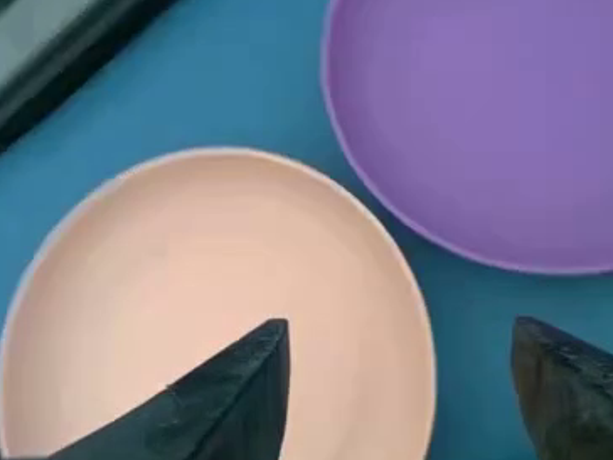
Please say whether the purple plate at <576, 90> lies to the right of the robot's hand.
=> yes
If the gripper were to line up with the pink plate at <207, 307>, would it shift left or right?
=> left
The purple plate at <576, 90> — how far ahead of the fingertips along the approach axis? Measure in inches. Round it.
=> 6 inches
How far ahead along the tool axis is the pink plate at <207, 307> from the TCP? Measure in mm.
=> 134 millimetres
